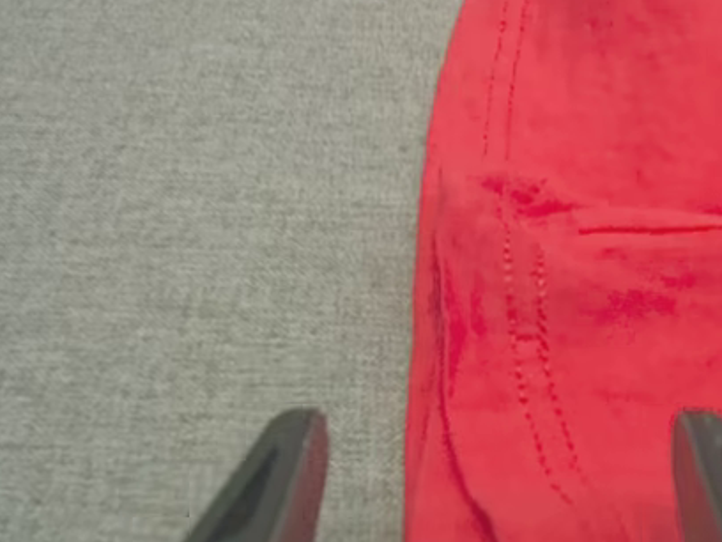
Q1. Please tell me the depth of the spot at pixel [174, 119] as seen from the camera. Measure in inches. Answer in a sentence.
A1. The spot at pixel [174, 119] appears at a camera distance of 7.3 inches.

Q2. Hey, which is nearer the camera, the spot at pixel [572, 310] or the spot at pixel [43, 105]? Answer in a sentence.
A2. Of the spot at pixel [572, 310] and the spot at pixel [43, 105], the lower depth value goes to the spot at pixel [572, 310].

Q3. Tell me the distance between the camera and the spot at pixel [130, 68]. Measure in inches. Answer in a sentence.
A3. In camera coordinates, the spot at pixel [130, 68] has a depth of 7.8 inches.

